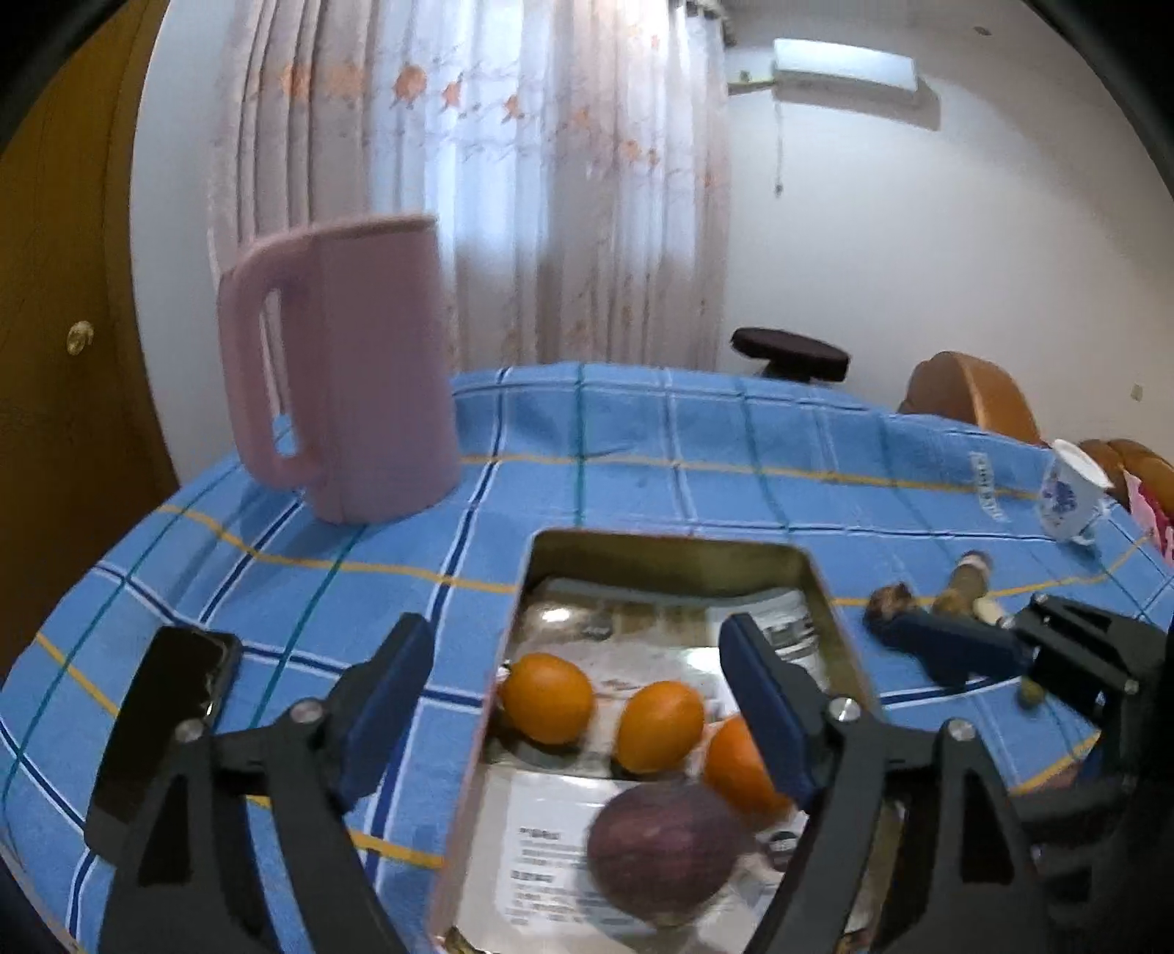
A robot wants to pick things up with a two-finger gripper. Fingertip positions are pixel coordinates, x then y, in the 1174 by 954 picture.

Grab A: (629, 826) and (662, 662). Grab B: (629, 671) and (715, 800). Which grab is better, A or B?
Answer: A

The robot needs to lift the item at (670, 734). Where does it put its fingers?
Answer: [[562, 773], [729, 697]]

